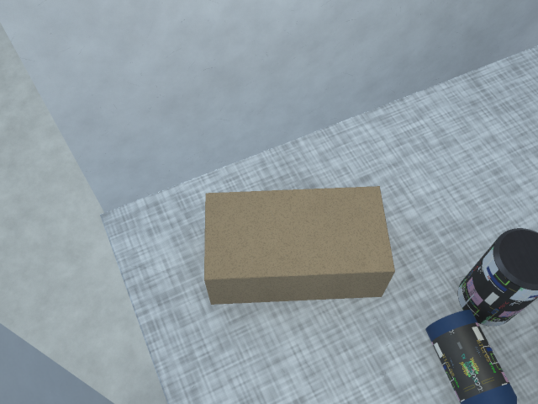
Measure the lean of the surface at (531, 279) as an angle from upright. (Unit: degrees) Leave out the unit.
89
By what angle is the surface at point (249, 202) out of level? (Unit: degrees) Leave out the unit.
0
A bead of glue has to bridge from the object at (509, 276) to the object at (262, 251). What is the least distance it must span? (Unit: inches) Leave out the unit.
3.5
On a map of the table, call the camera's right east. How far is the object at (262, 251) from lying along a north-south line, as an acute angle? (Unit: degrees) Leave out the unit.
87
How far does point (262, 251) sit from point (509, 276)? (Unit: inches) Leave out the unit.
9.7
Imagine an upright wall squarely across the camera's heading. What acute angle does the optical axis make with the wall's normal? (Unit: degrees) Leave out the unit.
60
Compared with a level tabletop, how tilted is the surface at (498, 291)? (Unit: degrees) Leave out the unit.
90
